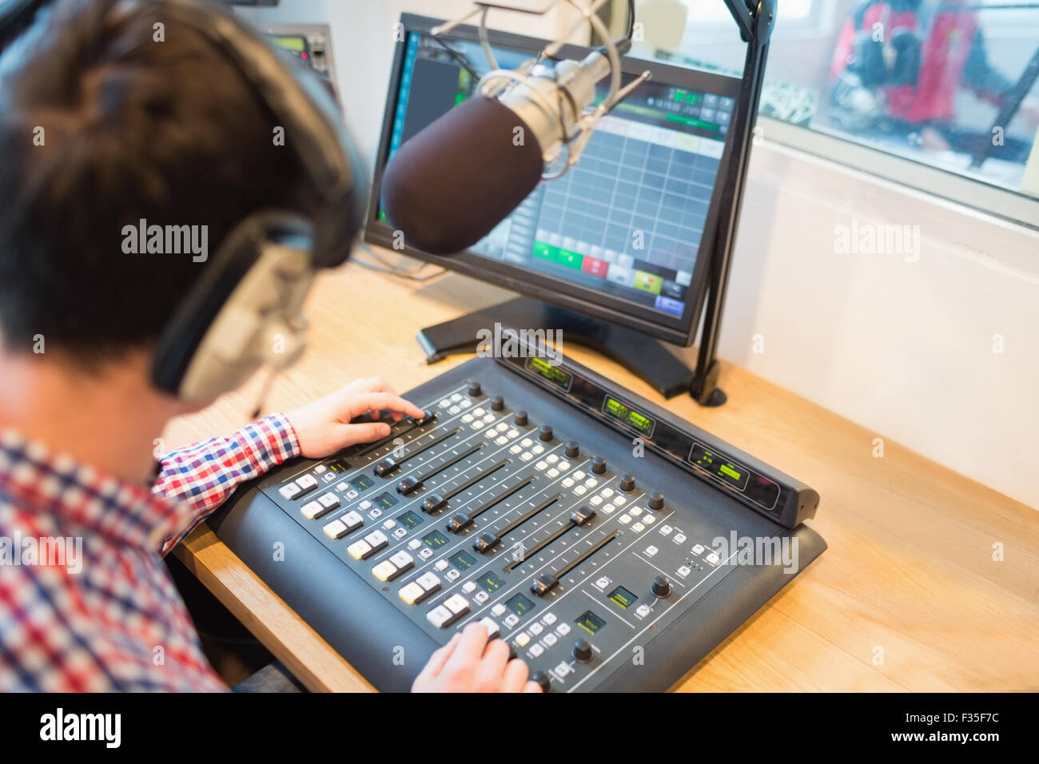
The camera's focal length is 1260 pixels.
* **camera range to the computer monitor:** 5.1 ft.
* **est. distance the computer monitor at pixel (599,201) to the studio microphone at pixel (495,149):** 1.6 ft.
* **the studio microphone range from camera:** 3.5 ft.
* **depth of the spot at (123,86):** 2.9 ft.
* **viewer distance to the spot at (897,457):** 4.9 ft.
